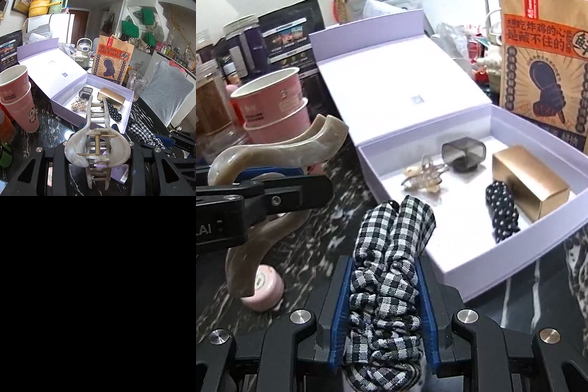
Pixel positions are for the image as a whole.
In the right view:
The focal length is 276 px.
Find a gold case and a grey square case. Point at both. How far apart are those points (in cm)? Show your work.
Gold case: pixel (530, 182), depth ≈ 26.5 cm
Grey square case: pixel (464, 153), depth ≈ 33.4 cm
Gap in the image plane ≈ 6.8 cm
Depth gap = 33.4 - 26.5 = 6.9 cm
Straight-line distance = √(gap in the image plane² + depth gap²) = √(6.8² + 6.9²) = 9.7 cm
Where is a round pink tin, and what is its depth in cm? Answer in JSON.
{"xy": [263, 287], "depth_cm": 24.9}
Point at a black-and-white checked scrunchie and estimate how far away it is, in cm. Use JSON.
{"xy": [389, 279], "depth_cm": 10.2}
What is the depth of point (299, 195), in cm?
13.8
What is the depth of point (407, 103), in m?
0.390
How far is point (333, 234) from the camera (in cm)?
32.4
